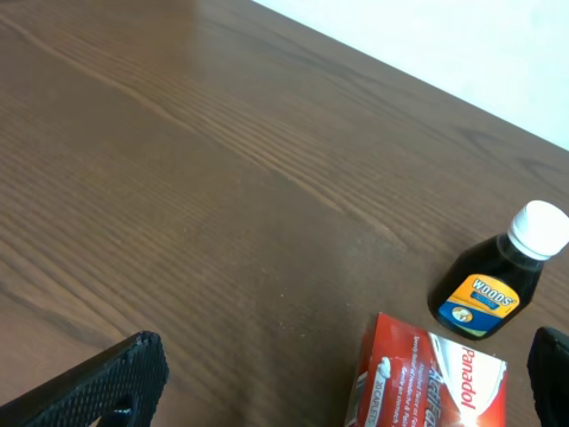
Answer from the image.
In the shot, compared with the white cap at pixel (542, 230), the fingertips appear lower.
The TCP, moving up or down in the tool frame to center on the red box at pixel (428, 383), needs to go 10.6 centimetres down.
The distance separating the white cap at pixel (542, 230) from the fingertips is 16.6 centimetres.
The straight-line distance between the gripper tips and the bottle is 18.0 centimetres.
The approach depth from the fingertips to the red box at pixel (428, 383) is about 8.0 centimetres.
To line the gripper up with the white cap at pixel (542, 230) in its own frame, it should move 11.4 centimetres to the right and 3.0 centimetres down.
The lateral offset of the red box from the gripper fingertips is 5.1 centimetres to the right.
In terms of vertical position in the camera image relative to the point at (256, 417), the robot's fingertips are further up.
